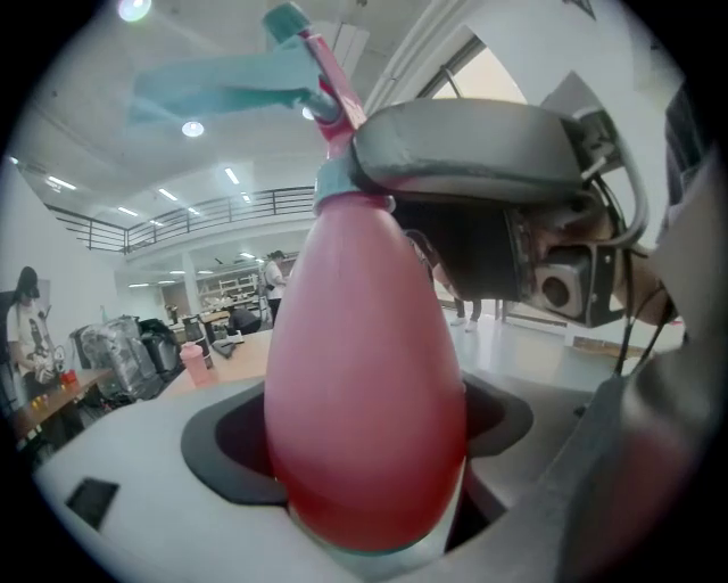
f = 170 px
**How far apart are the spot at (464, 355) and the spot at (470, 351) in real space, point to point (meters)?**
Roughly 0.121 meters in a straight line.

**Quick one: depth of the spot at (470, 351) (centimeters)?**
It's roughly 164.3 centimeters from the lens.

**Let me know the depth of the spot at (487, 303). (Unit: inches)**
About 101.1 inches from the camera.

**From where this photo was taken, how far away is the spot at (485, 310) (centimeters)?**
I'd say 255.9 centimeters.

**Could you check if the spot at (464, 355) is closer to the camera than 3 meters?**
yes

